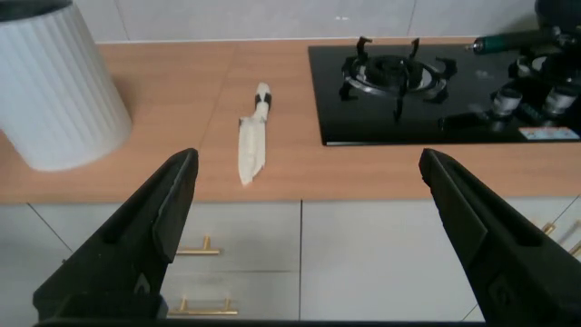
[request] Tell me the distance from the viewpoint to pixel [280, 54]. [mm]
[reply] around 694 millimeters
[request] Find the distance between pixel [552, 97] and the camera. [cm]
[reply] around 50.1 centimeters
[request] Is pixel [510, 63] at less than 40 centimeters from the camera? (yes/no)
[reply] no
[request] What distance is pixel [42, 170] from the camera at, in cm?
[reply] around 42.7 centimeters
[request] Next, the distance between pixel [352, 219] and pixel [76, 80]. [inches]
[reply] around 16.6 inches
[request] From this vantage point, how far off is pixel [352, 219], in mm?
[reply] around 433 millimeters
